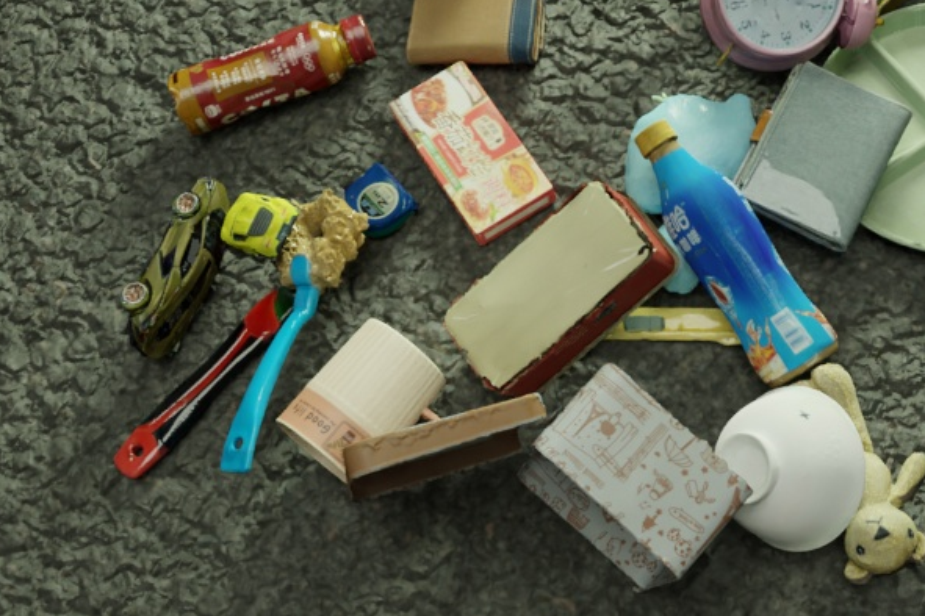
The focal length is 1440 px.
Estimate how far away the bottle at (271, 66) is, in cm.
123.6
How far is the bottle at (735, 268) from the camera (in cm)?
108.2
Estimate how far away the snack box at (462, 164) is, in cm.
119.8
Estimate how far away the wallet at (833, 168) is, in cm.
112.2
